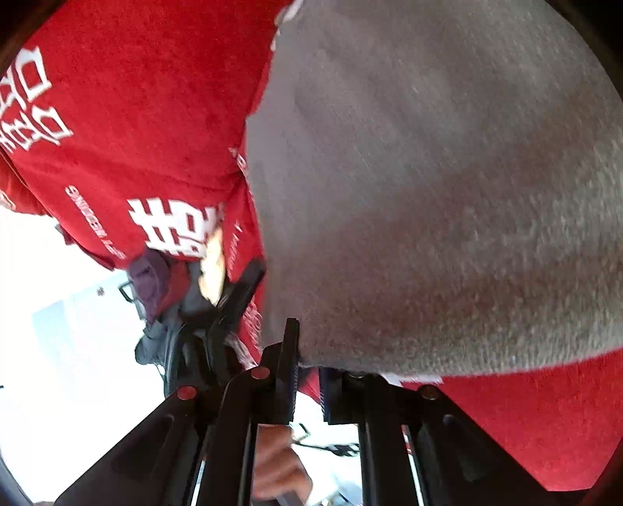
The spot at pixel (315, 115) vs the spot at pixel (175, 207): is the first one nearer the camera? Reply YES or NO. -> YES
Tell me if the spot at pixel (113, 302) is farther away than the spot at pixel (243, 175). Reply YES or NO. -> YES
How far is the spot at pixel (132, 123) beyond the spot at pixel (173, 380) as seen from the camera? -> Estimated 83 millimetres.
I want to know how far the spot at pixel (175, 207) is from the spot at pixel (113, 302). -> Approximately 2201 millimetres.
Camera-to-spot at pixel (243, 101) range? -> Roughly 260 millimetres.
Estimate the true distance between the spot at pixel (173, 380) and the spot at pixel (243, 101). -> Best guess: 327 millimetres.
